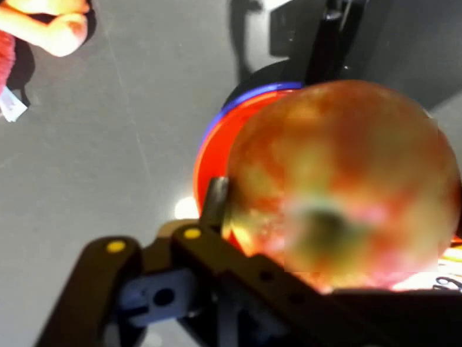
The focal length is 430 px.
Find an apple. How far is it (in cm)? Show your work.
Location: (345, 192)
Opposite edges: (229, 179), (460, 193)
Size in pixels = √((460 - 229)² + (193 - 179)²) = 231 px
Physical size ≈ 7.9 cm
Depth = focal length × physical size / size in pixels = 430 × 7.9 / 231 = 14.7 cm
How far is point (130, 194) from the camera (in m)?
0.371
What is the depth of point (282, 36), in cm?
29.3
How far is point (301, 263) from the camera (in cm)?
14.3
